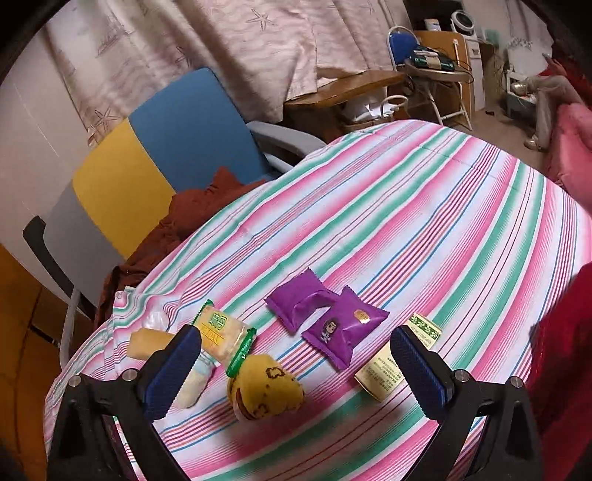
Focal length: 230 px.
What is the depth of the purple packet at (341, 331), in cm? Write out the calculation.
Physical span ~ 5.6 cm
Edge pixels: (323, 352), (367, 303)
Apparent span = sqrt((367 - 323)**2 + (352 - 303)**2) = 66 px
Distance from the camera = focal length * physical span / apparent span = 230 * 5.6 / 66 = 19.5 cm
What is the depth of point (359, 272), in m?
0.237
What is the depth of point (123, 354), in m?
0.284
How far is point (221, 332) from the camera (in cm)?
22.2
